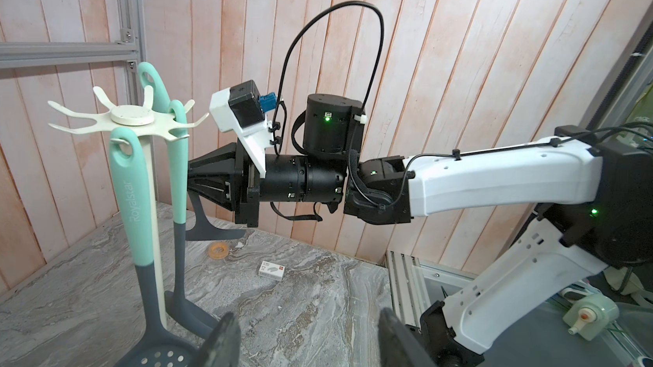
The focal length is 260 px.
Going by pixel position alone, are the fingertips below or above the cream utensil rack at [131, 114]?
Below
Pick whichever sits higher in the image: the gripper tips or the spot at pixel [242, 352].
The gripper tips
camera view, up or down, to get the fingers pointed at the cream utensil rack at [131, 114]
Up
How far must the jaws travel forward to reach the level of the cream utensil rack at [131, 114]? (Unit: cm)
12.4 cm
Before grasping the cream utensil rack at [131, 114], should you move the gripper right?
No
